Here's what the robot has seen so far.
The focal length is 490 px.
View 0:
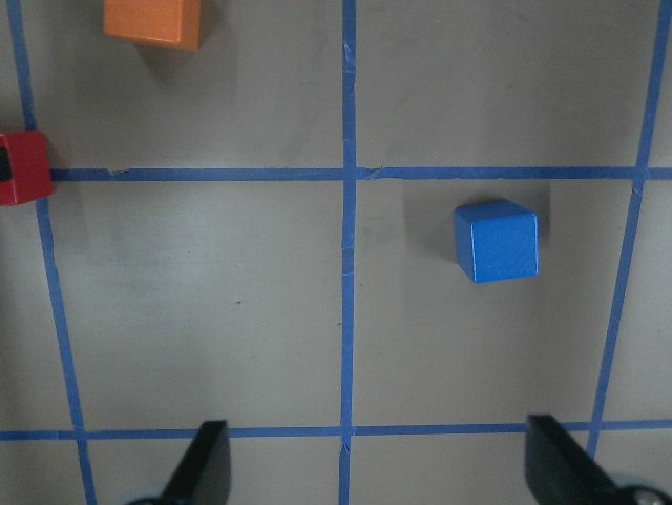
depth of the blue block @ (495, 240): 35.7 centimetres.
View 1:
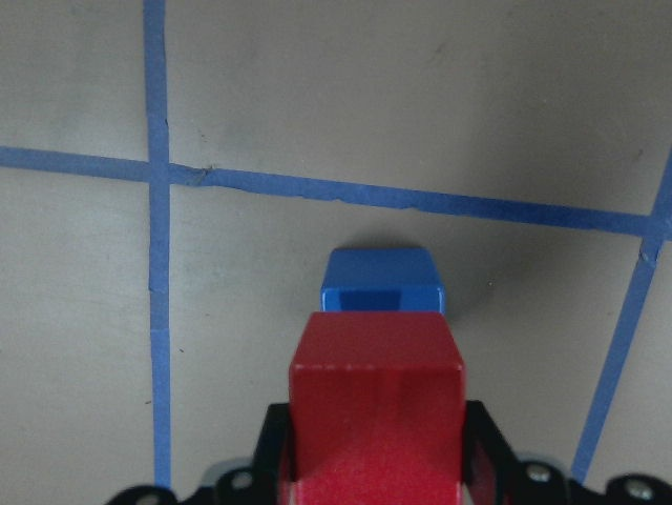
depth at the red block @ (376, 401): 14.2 centimetres.
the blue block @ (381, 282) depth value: 20.0 centimetres.
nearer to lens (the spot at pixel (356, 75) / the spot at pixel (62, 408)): The spot at pixel (356, 75).
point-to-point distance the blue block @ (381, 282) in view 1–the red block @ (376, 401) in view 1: 6.6 centimetres.
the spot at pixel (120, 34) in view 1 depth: 21.6 centimetres.
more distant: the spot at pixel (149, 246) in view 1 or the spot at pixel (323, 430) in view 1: The spot at pixel (149, 246) in view 1.
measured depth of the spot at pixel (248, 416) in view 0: 45.0 centimetres.
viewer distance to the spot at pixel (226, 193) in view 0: 39.3 centimetres.
